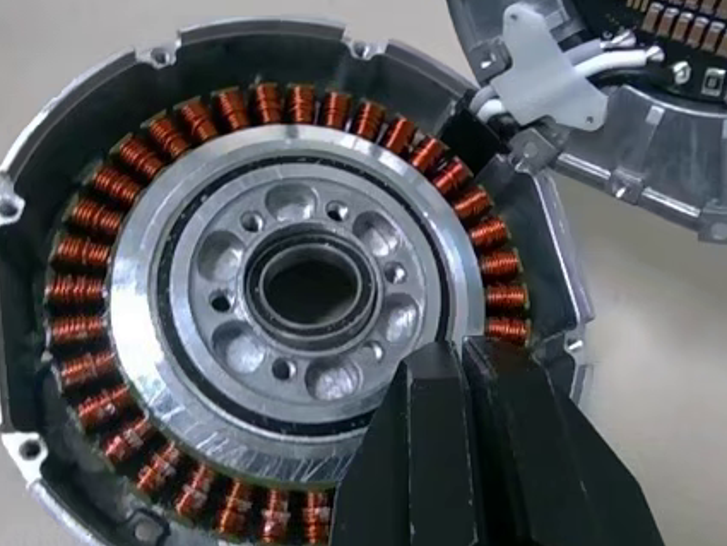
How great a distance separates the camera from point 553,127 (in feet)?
0.37

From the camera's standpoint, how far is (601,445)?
69 mm

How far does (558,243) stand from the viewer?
0.11 metres

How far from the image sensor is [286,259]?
4.25 inches

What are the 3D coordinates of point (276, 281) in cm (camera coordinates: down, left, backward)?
(0.1, 1.4, -11.0)

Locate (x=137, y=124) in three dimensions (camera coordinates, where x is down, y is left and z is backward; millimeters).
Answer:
(-24, 37, -111)

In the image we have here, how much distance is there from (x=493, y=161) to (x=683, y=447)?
0.07 metres

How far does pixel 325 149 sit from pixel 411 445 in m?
0.06

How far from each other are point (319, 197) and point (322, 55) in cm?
2.6

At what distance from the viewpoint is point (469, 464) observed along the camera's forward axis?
67mm

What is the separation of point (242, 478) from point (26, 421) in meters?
0.03

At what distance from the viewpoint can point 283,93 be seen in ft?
0.39

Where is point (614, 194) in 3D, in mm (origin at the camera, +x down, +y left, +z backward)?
(-13, -41, -109)

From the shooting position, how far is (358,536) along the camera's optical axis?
6.1 cm

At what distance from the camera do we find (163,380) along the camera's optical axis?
0.322ft

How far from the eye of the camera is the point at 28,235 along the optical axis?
3.97 inches
